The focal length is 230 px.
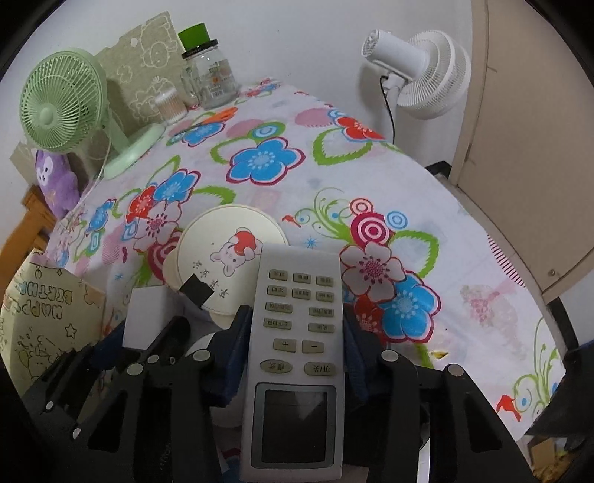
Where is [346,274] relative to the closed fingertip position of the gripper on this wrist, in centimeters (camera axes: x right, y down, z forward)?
(3.1, -2.4, 0.9)

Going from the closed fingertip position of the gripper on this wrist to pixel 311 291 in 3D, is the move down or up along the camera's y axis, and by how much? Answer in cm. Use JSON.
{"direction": "up", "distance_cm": 1.9}

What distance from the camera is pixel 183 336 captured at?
12.4 cm

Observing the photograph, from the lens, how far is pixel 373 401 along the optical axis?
64 mm

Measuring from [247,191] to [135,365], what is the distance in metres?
0.17

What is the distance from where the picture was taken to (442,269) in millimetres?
125

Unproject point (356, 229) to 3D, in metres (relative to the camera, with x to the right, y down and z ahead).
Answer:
(0.042, -0.018, 0.154)

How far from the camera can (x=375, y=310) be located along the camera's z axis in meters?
0.12

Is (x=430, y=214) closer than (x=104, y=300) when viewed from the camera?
Yes

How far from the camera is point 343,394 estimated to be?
0.09 metres

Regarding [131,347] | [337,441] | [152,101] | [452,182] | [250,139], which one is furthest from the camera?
[452,182]

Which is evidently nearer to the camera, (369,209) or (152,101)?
(369,209)

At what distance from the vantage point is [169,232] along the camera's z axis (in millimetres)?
194

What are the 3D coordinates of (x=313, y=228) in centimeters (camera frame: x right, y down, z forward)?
(1.3, -1.8, 16.1)

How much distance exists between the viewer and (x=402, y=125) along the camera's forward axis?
2.379ft

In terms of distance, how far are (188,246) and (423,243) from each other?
155 mm

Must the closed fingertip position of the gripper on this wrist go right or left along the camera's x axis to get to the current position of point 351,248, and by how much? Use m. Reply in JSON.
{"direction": "right", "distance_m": 0.035}

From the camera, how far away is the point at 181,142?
305mm

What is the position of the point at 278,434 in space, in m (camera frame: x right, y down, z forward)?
(-0.007, 0.073, 0.072)

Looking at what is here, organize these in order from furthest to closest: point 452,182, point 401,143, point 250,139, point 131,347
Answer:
1. point 452,182
2. point 401,143
3. point 250,139
4. point 131,347

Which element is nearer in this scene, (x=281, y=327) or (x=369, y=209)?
(x=281, y=327)

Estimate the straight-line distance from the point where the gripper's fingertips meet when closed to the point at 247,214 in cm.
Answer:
7.1

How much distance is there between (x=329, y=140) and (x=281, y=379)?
0.22m

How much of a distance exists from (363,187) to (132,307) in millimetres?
198

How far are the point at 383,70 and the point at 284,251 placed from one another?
76.1 cm

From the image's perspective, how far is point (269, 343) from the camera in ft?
0.31

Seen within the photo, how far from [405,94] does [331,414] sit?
0.66 meters
